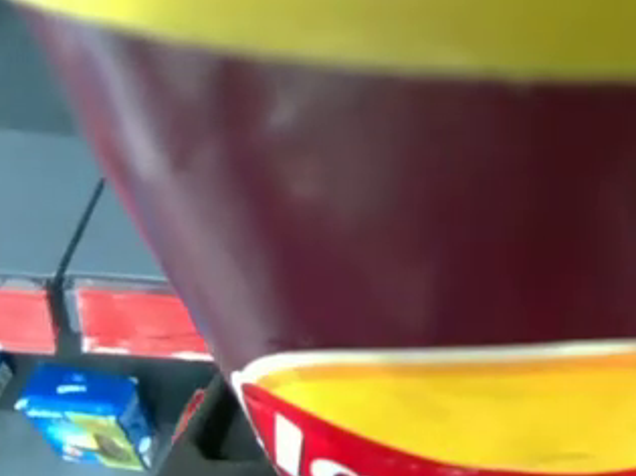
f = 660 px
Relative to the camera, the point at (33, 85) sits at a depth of 51.0 cm.
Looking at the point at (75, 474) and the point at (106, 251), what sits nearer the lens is the point at (106, 251).
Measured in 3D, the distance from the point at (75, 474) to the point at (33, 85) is 42.9 cm.
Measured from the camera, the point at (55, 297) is 39.7 cm away.
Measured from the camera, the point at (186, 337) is 37.9 cm away.
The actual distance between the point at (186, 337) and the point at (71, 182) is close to 14.0 cm.
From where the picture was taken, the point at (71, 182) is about 44.9 cm away.
